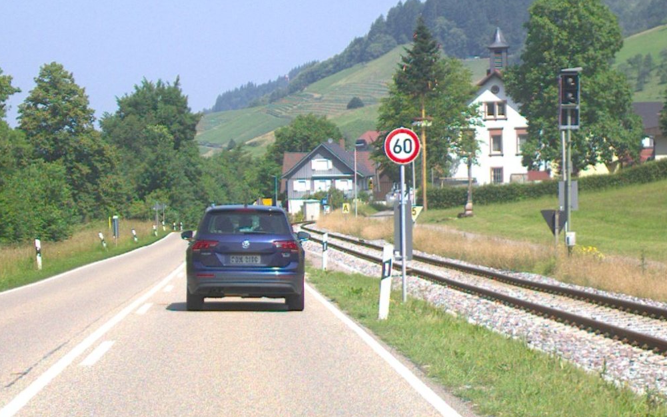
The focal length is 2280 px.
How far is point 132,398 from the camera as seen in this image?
1934 cm

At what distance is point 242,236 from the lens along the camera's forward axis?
33563 mm

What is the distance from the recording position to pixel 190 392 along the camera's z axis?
19757 mm

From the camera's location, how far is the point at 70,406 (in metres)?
18.3

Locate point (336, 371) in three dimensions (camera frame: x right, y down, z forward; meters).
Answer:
(0.03, 1.62, 22.90)

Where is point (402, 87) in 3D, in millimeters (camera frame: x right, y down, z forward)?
(1141, -2001, 38158)

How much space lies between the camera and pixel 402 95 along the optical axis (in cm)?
3777

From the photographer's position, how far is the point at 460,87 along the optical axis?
125 ft

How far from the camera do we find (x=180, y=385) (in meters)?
20.7

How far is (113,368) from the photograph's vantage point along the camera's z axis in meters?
23.0

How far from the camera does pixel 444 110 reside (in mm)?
38054
